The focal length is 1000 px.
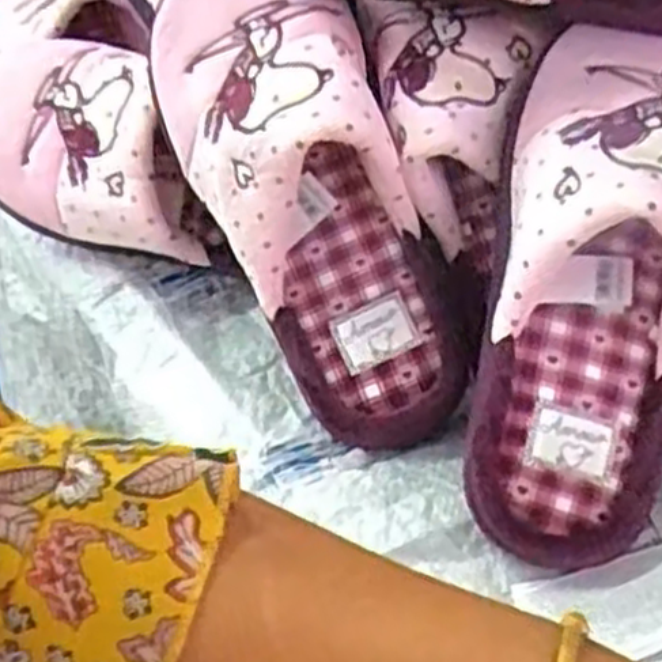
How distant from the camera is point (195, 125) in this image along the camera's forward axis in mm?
448

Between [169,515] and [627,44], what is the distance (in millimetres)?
274

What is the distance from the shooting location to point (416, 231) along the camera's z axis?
0.451 m

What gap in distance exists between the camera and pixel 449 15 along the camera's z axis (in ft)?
1.476

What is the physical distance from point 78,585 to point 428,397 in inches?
8.13

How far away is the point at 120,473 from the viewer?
0.288m

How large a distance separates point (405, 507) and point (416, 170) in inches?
5.58

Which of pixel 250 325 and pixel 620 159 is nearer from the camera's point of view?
pixel 620 159

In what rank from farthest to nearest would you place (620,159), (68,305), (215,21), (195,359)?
(68,305), (195,359), (215,21), (620,159)

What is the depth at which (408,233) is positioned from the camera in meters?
0.451

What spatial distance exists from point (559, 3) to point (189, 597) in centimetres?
28.7

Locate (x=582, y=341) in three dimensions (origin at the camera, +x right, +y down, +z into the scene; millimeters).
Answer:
(102, 4, 408)

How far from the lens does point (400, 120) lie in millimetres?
429

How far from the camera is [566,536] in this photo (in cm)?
39.6

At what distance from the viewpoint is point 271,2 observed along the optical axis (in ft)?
1.431

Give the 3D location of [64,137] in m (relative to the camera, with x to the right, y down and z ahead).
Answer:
(-0.138, -0.100, 0.514)

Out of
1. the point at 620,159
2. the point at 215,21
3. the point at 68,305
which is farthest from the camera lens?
the point at 68,305

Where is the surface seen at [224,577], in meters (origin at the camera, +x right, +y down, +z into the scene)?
(-0.028, 0.065, 0.272)

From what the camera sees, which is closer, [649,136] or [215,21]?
[649,136]

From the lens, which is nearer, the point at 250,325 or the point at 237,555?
the point at 237,555

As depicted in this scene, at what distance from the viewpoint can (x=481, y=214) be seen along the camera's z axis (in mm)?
465

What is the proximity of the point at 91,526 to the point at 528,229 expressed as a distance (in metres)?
0.201

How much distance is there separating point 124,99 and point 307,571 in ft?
0.987
